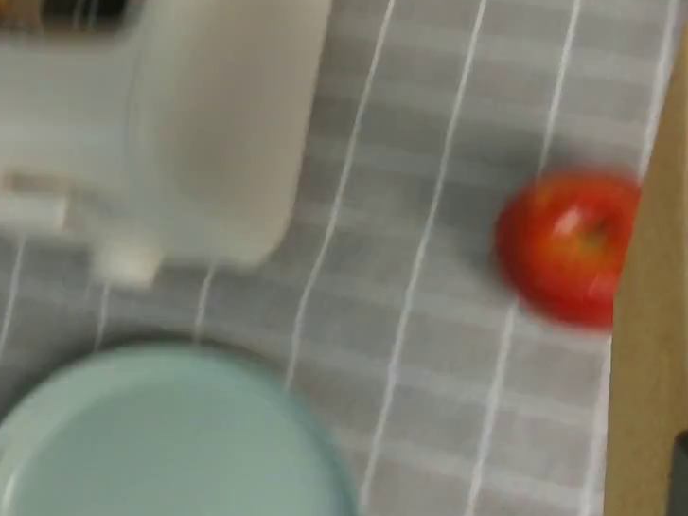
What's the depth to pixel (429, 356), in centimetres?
Approximately 39.0 cm.

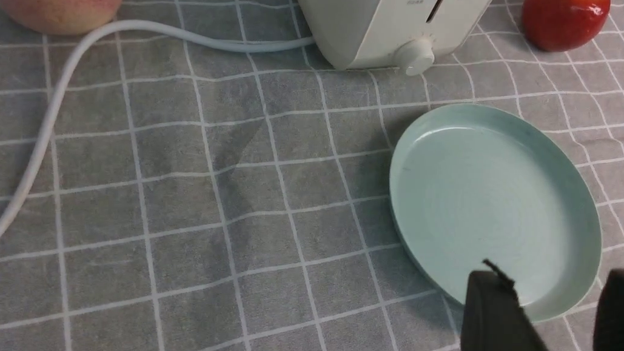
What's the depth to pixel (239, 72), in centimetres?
Approximately 42.8 cm.

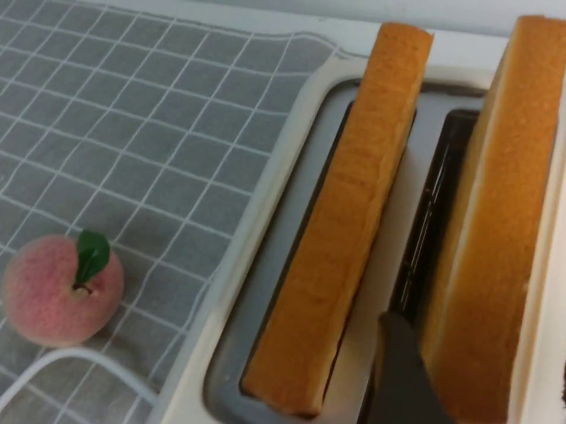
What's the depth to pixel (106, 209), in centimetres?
Approximately 45.4 cm.

